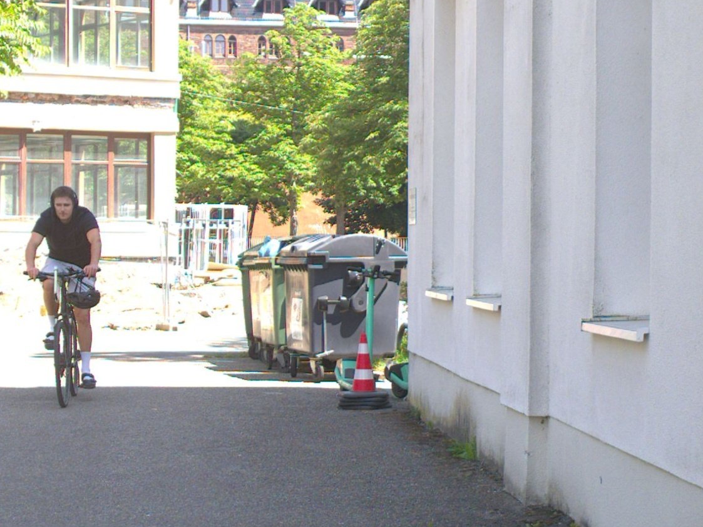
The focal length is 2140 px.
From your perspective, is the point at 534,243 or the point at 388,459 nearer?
the point at 534,243

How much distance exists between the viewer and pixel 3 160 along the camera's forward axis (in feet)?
189

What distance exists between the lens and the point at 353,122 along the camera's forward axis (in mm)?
70662

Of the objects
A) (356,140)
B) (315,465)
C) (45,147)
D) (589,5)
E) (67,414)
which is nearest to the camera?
(589,5)

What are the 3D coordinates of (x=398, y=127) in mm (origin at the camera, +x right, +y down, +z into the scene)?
(1531, -4399, 69957)

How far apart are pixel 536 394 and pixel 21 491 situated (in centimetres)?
311

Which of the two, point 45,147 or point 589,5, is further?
point 45,147

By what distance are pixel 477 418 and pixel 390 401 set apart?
3.21 m

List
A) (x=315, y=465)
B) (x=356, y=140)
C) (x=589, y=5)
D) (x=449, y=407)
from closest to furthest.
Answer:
(x=589, y=5), (x=315, y=465), (x=449, y=407), (x=356, y=140)

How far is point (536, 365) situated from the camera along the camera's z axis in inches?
450

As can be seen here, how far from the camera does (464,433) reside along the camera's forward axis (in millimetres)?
14937

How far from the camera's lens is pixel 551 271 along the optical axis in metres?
11.2

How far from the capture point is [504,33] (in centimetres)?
1379

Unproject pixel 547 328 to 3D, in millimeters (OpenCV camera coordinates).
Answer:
(1017, 339, 11171)

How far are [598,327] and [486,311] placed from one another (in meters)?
3.68

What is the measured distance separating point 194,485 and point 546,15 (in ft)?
11.6

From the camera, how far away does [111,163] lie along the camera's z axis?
194ft

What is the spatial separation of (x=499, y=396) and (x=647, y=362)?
4.21 meters

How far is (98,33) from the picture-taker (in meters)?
65.5

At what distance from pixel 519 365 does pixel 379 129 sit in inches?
2324

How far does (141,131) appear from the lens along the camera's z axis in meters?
59.9

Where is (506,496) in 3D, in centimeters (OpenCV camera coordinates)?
(86, 129, 1197)

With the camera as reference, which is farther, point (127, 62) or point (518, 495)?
point (127, 62)
